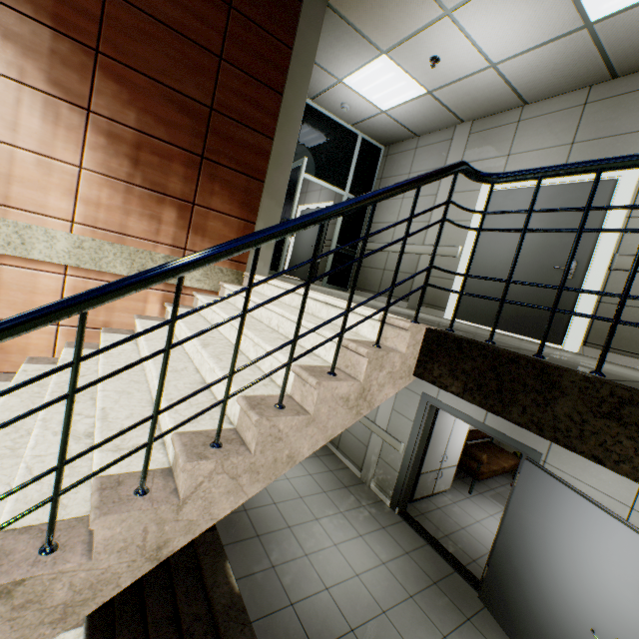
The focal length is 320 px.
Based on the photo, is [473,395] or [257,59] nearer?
[473,395]

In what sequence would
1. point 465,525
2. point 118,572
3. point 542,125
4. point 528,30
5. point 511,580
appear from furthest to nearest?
point 465,525 → point 542,125 → point 511,580 → point 528,30 → point 118,572

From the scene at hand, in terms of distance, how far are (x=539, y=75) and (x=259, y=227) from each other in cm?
406

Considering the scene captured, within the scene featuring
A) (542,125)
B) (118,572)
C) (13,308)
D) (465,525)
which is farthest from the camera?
(465,525)

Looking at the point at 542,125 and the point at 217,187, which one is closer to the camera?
the point at 217,187

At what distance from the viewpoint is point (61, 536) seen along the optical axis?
121 centimetres

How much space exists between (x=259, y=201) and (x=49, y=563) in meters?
3.60

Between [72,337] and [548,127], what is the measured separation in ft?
21.0

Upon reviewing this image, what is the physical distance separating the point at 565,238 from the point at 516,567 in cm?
412

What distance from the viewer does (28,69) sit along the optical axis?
2617 millimetres

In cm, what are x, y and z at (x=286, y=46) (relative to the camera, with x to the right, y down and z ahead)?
(-38, -311, 364)

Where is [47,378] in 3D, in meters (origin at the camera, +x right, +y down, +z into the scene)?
(-2.30, 0.50, 2.70)

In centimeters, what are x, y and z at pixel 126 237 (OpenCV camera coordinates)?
(-196, -84, 324)

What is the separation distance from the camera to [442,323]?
2.83 meters

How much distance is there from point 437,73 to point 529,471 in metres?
5.42

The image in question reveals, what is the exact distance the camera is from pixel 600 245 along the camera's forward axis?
3758 millimetres

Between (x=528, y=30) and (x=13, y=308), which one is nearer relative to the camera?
(x=13, y=308)

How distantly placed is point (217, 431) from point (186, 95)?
3.44 m

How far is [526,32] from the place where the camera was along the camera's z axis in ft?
11.6

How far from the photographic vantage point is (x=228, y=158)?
141 inches

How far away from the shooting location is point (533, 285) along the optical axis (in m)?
1.67

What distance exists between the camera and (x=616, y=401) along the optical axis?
117cm

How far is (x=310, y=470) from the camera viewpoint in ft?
20.4
